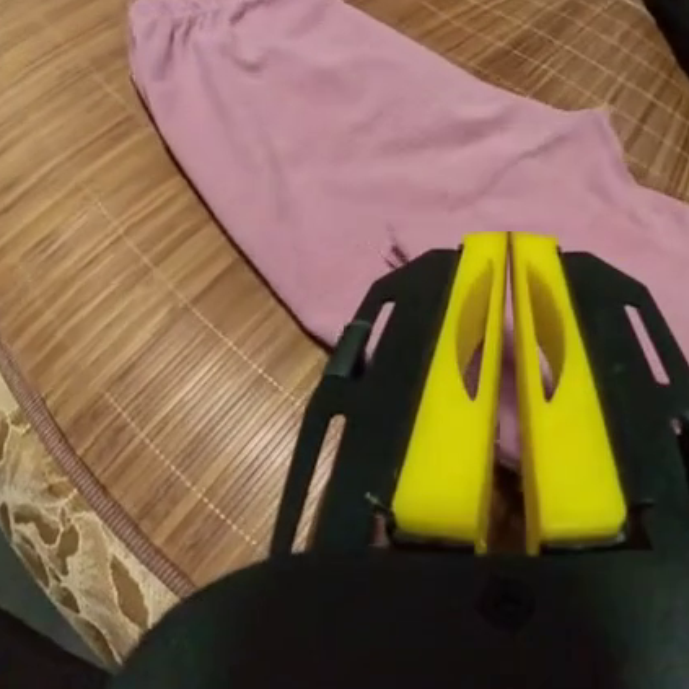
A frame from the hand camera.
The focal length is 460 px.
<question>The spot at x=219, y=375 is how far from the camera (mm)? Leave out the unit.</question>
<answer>267</answer>
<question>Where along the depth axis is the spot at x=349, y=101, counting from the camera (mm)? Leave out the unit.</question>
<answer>329</answer>
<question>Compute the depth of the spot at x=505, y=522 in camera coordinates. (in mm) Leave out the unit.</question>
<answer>227</answer>
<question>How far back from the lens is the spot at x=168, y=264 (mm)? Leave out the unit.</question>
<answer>294</answer>
